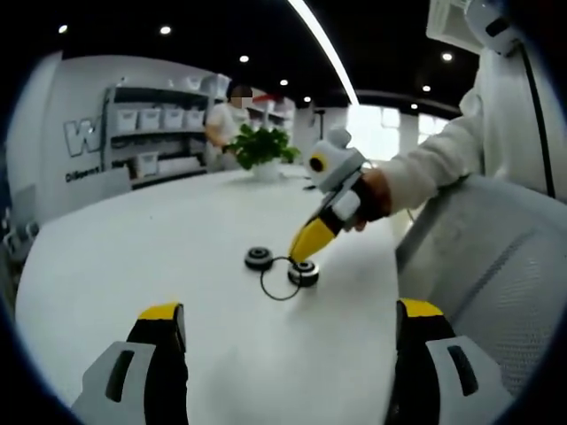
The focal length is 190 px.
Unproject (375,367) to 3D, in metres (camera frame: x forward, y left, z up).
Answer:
(0.117, -0.079, -0.136)

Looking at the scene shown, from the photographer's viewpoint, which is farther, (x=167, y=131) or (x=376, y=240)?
(x=167, y=131)

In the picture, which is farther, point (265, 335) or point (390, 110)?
point (390, 110)

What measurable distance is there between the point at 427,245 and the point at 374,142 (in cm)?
526.1

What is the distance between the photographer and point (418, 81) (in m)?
2.57

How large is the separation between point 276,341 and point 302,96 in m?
5.90

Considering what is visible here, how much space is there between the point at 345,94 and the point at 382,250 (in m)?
5.42

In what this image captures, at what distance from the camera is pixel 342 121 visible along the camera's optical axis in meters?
4.80

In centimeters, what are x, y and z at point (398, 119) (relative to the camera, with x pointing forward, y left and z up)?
(407.3, -307.3, 271.8)

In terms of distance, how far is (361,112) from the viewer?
4.49m

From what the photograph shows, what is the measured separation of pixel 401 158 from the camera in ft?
0.84

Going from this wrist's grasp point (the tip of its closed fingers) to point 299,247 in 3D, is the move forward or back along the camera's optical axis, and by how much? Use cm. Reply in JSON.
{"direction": "forward", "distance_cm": 7.1}

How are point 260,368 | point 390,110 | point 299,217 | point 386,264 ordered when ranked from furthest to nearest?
1. point 390,110
2. point 299,217
3. point 386,264
4. point 260,368

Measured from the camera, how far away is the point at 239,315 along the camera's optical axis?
0.593 feet

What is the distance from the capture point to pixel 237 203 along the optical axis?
0.58 meters

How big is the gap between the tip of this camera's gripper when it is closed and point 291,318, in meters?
0.08

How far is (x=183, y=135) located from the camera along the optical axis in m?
2.25

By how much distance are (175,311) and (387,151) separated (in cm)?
553.1

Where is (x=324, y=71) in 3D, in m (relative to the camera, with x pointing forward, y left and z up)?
(3.327, -0.854, 3.377)

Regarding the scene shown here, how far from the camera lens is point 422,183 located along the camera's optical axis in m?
0.23

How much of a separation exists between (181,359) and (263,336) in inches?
4.57

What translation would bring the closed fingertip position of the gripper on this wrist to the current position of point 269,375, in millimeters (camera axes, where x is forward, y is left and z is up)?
(0, 18, -74)

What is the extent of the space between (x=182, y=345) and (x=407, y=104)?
5988 millimetres

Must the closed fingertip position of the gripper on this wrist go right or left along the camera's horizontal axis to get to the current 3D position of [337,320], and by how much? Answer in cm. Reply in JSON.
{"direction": "right", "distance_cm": 5.0}

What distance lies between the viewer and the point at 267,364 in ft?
0.42

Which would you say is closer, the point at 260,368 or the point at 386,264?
the point at 260,368

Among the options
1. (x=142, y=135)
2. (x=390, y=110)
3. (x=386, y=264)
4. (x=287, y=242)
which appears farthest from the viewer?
(x=390, y=110)
